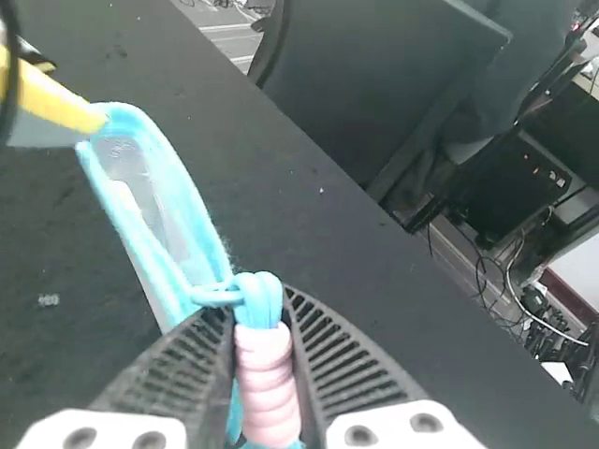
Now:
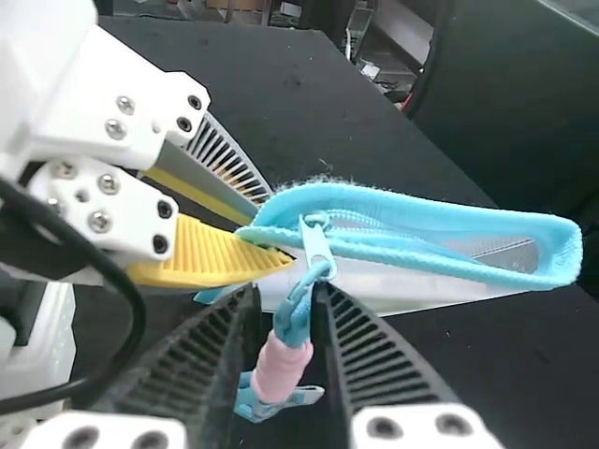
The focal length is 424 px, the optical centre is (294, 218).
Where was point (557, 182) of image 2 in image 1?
[405, 124]
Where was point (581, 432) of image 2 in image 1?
hidden
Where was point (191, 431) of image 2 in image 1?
on the gripper
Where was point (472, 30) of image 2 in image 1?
out of view
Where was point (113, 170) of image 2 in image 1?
out of view
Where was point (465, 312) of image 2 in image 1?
hidden
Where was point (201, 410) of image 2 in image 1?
on the gripper
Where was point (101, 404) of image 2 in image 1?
on the gripper
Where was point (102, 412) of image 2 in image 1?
on the gripper
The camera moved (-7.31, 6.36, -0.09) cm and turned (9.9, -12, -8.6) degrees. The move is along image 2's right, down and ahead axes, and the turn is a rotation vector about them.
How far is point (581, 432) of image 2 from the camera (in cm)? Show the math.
Match in image 1: hidden, so can't triangulate
Estimated depth ~ 32.4 cm
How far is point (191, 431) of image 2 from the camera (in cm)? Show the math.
Match in image 1: it moves with the camera, so can't triangulate
Estimated depth ~ 7.6 cm
